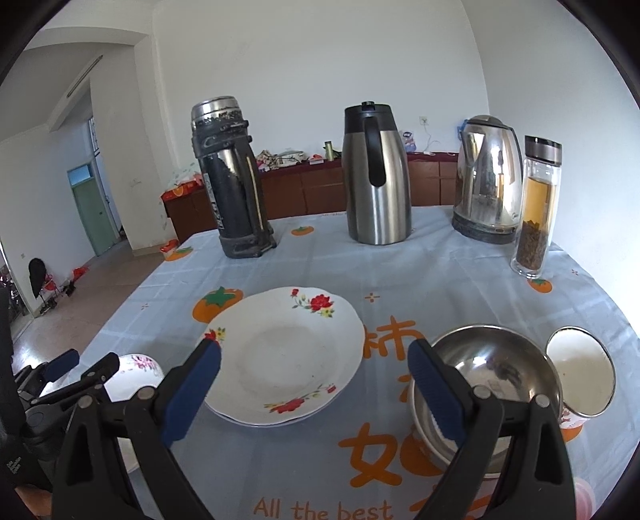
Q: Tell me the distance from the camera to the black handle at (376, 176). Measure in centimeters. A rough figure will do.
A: Around 34 cm
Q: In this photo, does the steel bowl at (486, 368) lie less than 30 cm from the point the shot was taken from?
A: Yes
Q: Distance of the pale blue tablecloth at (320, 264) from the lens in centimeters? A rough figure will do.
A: Around 42 cm
